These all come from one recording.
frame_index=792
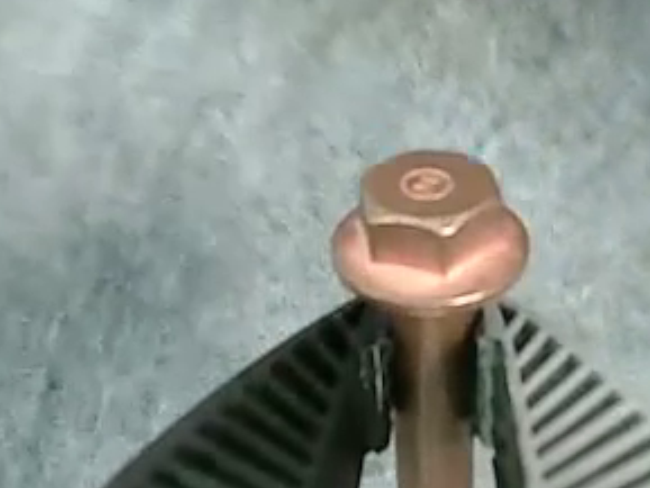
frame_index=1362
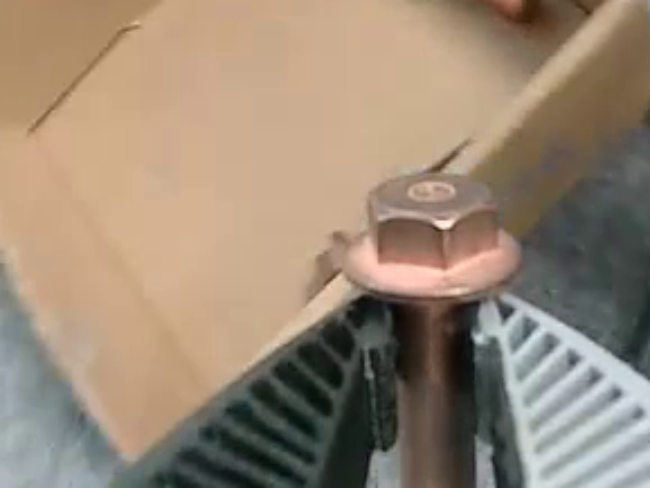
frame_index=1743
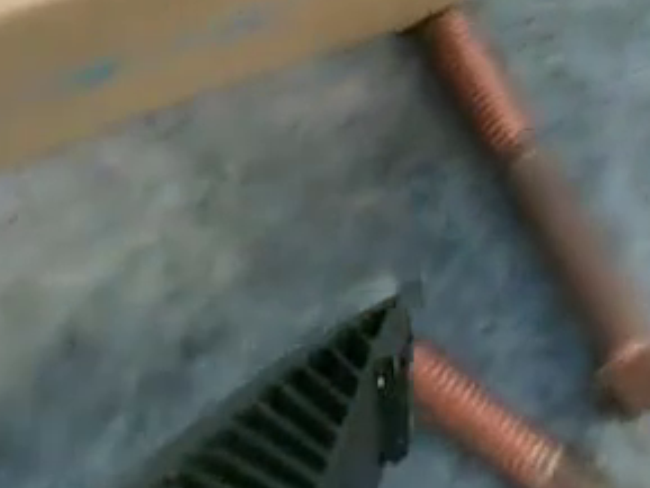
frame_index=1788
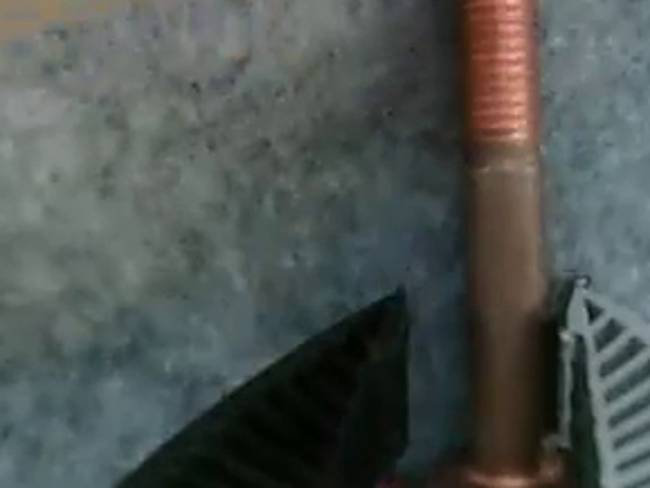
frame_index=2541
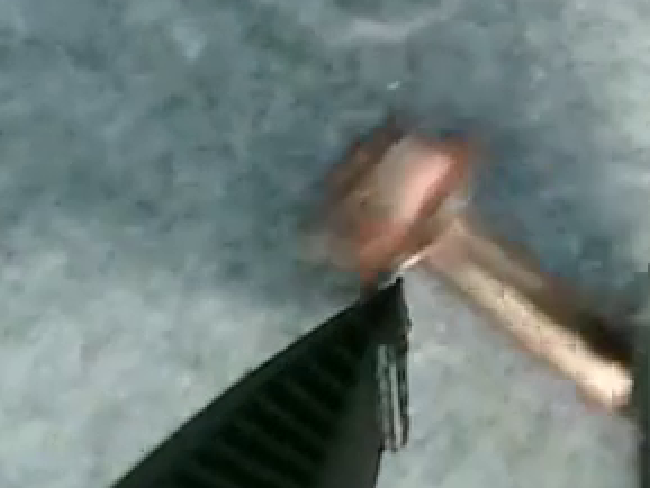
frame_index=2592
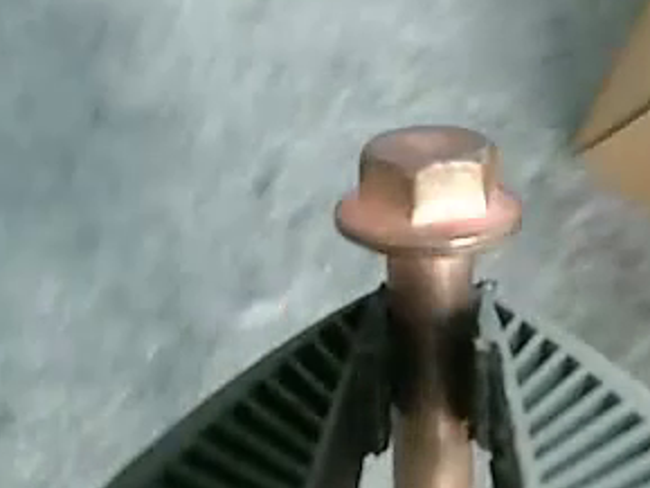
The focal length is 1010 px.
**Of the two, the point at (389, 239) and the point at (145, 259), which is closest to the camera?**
The point at (389, 239) is closer to the camera.

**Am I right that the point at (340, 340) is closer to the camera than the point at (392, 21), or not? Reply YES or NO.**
YES.

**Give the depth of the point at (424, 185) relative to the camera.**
The camera is 11.6 cm from the point at (424, 185).

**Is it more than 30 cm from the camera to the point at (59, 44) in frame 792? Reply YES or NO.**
NO.

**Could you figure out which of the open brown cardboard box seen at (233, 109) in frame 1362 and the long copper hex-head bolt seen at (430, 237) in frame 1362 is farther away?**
The open brown cardboard box is the more distant one.

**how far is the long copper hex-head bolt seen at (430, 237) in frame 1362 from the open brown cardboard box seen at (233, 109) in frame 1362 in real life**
It's about 21.2 cm.

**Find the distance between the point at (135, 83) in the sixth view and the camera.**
The depth is 20.5 cm.

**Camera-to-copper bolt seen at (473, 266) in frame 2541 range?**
Somewhere near 12.5 cm.

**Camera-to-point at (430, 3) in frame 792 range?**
Approximately 20.8 cm.

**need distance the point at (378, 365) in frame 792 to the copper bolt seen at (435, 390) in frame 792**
It comes to 1.0 cm.

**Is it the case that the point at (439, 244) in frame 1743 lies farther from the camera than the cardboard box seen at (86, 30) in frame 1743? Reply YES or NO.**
YES.

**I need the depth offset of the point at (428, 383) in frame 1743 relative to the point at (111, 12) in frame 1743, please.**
The gap is 2.7 cm.

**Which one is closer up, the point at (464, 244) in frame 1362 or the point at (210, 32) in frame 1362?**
Should be the point at (464, 244) in frame 1362.

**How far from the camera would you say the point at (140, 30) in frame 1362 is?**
Estimated at 33.2 cm.

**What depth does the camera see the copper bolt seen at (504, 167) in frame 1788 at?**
About 11.3 cm.

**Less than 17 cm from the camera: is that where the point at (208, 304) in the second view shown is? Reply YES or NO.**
NO.

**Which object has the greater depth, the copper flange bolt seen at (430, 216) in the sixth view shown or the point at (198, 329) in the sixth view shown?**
It's the point at (198, 329) in the sixth view shown.

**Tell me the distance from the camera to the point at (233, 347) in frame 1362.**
29.2 cm from the camera.

